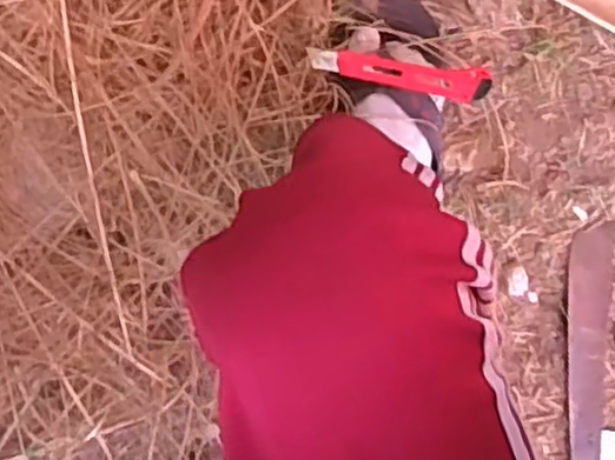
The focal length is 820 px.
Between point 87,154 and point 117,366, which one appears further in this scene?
point 117,366

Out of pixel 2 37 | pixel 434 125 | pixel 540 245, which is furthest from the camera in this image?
pixel 540 245

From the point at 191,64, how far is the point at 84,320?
244mm

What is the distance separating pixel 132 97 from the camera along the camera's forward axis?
68.3 cm

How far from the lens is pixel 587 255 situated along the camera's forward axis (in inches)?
33.10

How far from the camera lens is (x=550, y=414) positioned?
33.41 inches

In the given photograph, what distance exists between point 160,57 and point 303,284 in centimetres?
39.3

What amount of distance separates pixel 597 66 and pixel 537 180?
13.0 cm

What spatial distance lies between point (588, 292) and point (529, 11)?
0.293 meters

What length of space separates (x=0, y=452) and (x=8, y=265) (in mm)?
181

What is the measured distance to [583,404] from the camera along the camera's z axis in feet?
2.786

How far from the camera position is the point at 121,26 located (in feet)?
2.204

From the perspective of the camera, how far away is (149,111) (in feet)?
2.257

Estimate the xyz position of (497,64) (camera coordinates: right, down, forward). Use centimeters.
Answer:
(18.8, -16.4, 79.6)

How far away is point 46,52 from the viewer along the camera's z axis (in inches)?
26.62

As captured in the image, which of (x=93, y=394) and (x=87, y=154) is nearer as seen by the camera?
(x=87, y=154)

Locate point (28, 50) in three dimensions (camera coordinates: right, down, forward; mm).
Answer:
(-230, -150, 677)

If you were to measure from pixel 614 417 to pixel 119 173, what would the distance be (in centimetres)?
55.5

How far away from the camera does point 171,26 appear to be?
0.680 meters

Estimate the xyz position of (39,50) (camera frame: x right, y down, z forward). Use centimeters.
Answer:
(-22.1, -15.0, 67.7)

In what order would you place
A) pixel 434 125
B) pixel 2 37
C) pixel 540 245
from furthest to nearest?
pixel 540 245
pixel 434 125
pixel 2 37

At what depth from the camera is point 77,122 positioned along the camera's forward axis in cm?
67.8

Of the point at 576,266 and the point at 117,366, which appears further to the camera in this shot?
the point at 576,266
